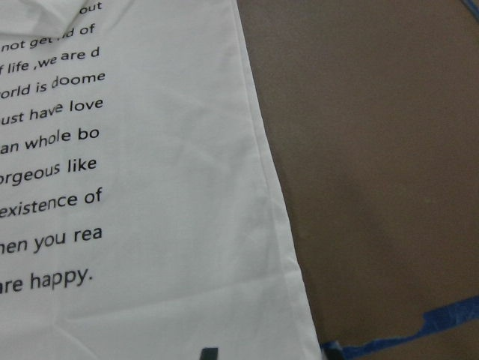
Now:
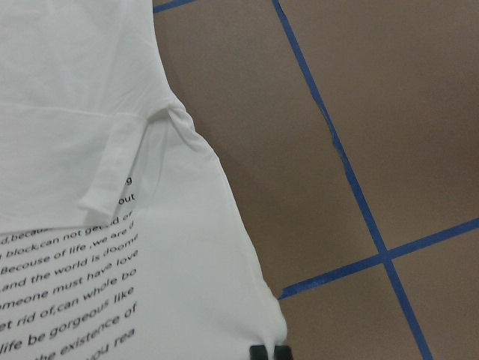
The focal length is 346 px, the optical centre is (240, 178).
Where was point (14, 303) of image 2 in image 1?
out of view
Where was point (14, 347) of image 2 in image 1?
out of view
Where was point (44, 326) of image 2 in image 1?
out of view
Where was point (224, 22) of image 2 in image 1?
out of view
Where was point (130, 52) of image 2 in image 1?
out of view
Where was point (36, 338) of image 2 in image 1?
out of view
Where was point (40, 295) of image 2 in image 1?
out of view
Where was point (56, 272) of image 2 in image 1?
out of view
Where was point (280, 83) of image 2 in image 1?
out of view
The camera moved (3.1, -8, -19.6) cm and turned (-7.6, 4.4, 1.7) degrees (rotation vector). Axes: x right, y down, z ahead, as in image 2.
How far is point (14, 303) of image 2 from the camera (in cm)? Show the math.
Match in image 1: out of view, so can't triangulate
Depth: about 31.7 cm
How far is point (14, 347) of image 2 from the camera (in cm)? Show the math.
Match in image 1: out of view, so can't triangulate
Depth: about 29.7 cm
